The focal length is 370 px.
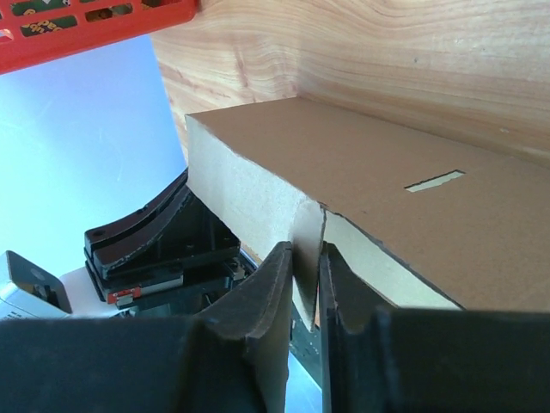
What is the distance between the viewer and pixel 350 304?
0.080m

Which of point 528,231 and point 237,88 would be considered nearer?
point 528,231

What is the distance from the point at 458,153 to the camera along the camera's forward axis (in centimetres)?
16.3

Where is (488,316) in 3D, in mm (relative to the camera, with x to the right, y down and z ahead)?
(20, 10, 32)

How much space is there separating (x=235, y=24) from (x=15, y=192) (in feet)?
1.703

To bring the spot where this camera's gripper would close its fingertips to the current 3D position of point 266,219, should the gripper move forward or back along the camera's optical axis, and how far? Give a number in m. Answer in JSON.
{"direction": "forward", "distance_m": 0.019}

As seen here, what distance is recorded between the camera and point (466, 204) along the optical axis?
126 millimetres

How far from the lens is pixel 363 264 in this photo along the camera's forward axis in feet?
0.394

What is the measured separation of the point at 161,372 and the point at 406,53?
0.194m

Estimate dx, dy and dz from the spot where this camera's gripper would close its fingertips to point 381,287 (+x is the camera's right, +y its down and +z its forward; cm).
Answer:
(2.7, 0.9, -3.5)

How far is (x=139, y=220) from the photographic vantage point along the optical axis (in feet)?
0.873

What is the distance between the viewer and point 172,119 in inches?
28.15

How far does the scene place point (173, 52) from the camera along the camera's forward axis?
1.699ft

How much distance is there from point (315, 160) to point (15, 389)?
146mm

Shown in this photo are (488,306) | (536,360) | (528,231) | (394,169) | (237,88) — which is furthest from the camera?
(237,88)

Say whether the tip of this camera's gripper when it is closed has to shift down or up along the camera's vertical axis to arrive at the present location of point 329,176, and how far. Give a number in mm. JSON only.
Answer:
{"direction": "up", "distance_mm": 29}

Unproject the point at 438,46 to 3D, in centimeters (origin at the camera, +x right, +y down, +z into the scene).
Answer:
(7.7, -7.5, 16.6)

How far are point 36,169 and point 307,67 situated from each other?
1.860 ft

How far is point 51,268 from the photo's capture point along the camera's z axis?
0.720m

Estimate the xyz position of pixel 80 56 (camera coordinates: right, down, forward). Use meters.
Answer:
(-0.307, -0.238, 0.606)

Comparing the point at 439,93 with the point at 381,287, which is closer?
the point at 381,287

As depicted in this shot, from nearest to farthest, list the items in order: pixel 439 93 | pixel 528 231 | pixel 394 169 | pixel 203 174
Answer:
pixel 528 231
pixel 394 169
pixel 439 93
pixel 203 174

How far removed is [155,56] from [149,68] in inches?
0.95

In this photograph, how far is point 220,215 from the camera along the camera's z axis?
21.7cm

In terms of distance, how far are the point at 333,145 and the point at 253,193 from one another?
0.047m

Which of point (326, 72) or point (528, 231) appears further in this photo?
point (326, 72)

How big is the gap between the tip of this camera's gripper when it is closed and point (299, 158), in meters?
0.044
